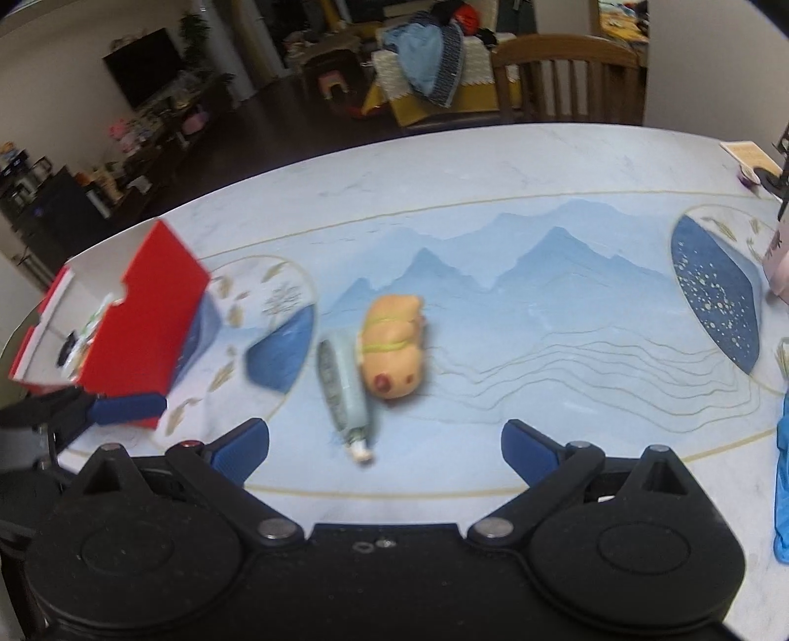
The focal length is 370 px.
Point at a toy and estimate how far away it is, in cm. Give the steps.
Position in the image: (395, 353)
Endpoints: (390, 295), (390, 400)
Apparent span = 400 - 295 = 105 px
Real span ≈ 7.6 cm
Depth = focal length × real span / apparent span = 370 × 7.6 / 105 = 26.8 cm
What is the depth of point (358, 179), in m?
0.451
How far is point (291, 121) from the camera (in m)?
2.593
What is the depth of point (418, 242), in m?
0.357
